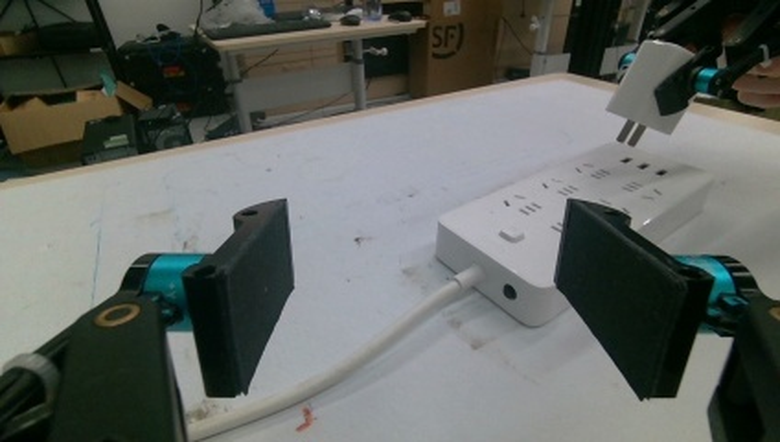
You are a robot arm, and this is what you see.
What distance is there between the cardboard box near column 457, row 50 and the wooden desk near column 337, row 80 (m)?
0.983

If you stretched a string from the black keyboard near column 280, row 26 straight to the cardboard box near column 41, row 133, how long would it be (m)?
1.368

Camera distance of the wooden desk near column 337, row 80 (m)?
1.964

